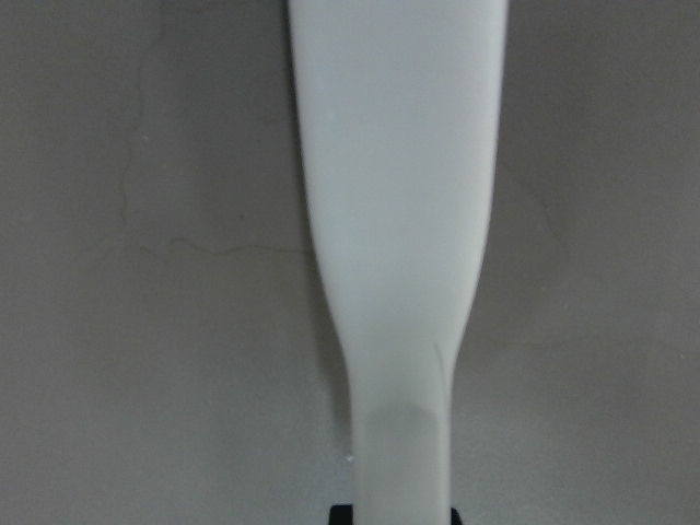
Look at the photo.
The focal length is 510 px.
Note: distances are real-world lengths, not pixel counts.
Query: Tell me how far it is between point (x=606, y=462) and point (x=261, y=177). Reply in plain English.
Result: ~171 mm
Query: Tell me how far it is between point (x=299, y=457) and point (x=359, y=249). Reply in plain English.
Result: ~93 mm
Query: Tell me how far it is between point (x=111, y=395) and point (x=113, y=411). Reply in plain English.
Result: ~7 mm
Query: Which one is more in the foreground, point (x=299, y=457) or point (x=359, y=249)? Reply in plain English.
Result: Point (x=359, y=249) is nearer the lens.
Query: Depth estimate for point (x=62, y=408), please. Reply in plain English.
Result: 186 mm.
